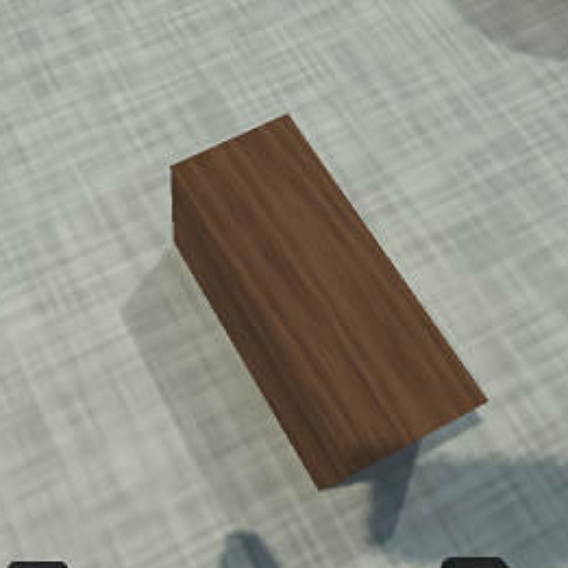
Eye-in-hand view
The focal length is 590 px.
- d_depth(the spot at pixel <114, 162>, the block located at <314, 303>): 6.8 centimeters
- the spot at pixel <29, 299> z-depth: 21.6 centimeters
- range the block located at <314, 303> to the spot at pixel <538, 479>: 10.8 centimeters
- distance from camera to the spot at pixel <70, 418>: 19.8 centimeters
- the spot at pixel <68, 408> camera range: 20.0 centimeters
